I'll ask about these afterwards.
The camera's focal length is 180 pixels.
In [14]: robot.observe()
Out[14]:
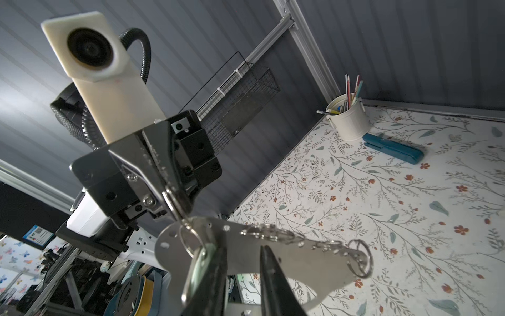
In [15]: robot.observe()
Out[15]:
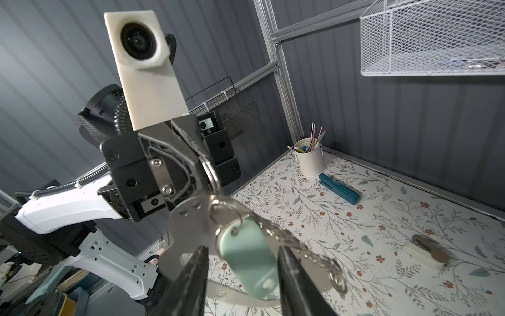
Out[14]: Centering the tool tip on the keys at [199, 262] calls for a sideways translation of 1.8 cm left.
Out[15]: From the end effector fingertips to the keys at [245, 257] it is 1.1 cm.
